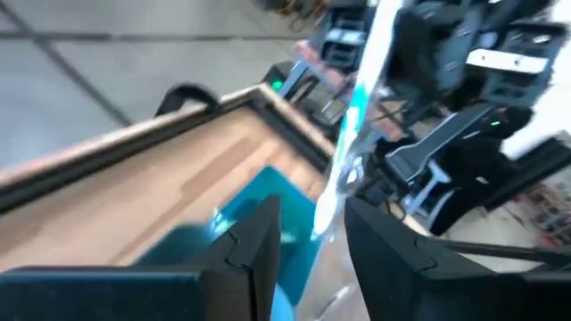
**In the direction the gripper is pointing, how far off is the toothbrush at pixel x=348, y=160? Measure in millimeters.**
Approx. 88mm.

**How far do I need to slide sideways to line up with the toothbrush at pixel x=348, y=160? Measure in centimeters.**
Best guess: 3.1cm right.

